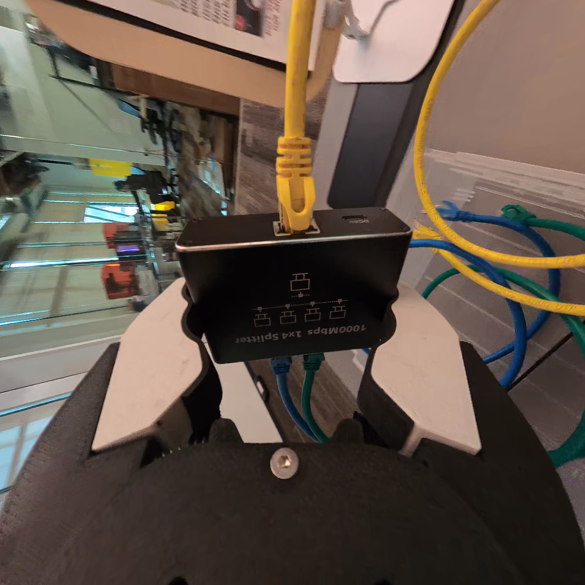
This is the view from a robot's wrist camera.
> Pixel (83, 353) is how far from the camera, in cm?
Maybe 255.5 centimetres.
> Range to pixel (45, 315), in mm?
Its depth is about 3305 millimetres.
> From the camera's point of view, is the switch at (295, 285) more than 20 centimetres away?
No
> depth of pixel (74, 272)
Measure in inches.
Roughly 163.2 inches.
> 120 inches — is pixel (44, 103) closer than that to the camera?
No
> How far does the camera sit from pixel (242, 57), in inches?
That's 8.0 inches.
